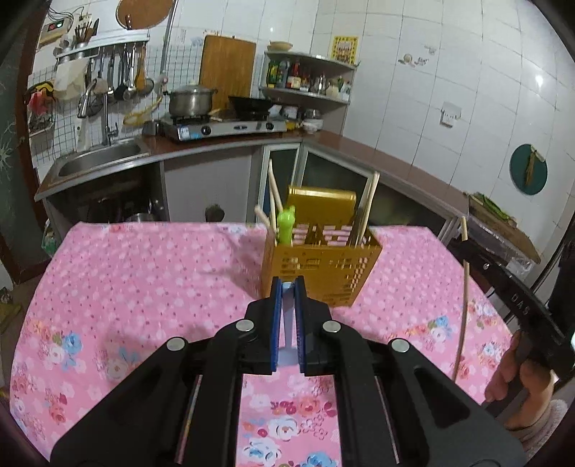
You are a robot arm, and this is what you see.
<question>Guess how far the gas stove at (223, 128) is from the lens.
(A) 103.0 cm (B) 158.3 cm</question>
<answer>A</answer>
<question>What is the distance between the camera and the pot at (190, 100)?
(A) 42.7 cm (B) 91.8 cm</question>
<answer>B</answer>
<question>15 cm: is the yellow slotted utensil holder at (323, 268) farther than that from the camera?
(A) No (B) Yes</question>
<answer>B</answer>
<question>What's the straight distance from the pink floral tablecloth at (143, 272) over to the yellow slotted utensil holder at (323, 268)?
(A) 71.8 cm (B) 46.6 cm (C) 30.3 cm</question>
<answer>C</answer>
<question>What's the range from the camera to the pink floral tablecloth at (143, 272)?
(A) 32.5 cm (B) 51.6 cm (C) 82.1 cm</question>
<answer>A</answer>
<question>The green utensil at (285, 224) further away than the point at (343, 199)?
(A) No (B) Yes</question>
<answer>A</answer>
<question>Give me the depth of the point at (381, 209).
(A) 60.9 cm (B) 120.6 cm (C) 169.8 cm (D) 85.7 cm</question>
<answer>B</answer>
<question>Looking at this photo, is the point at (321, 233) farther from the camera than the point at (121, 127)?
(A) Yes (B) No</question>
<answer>B</answer>
